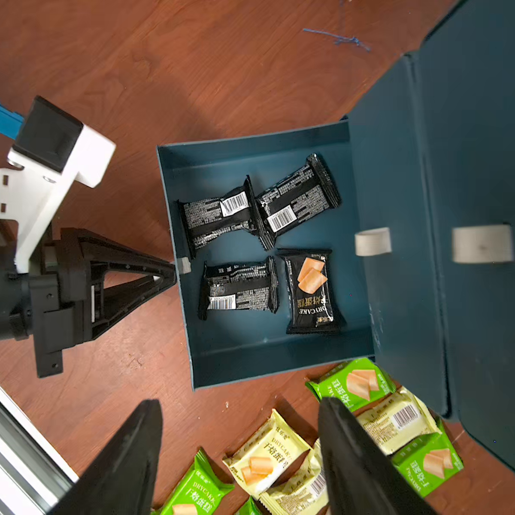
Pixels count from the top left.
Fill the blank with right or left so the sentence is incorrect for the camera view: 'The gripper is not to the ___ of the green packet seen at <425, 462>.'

left

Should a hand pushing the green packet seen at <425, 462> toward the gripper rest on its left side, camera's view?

no

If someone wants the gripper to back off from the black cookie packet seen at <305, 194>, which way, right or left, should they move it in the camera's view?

left

